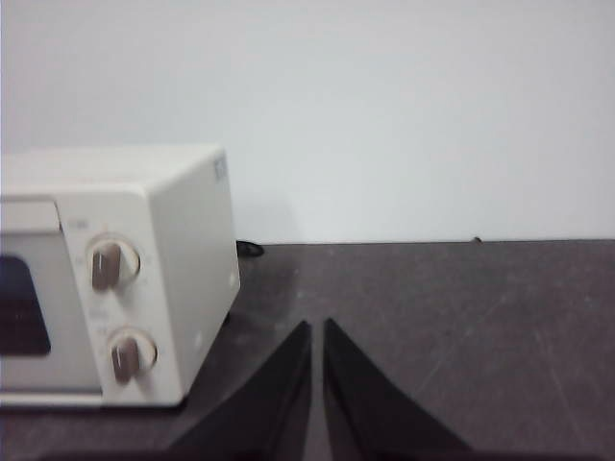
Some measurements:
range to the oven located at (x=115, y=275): 294 mm
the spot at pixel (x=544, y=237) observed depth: 726 mm
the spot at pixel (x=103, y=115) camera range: 673 mm
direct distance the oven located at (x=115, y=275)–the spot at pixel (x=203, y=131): 430 mm
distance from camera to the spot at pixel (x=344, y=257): 686 mm
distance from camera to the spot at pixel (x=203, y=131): 680 mm
